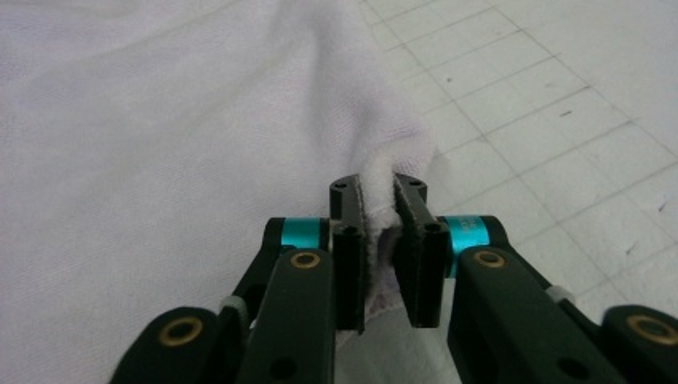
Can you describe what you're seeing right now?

My black gripper is pinching the edge of a pale lilac cloth lying on a white surface marked with grid lines.

Which one is closer to the lens, the towel at [159, 120] or the spot at [494, 175], in this image? Answer in a sentence.

The closer one is the spot at [494, 175].

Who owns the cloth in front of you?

I can't tell from the photo.

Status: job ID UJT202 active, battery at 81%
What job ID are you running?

The job ID is UJT202.

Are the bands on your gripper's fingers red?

No, they're teal.

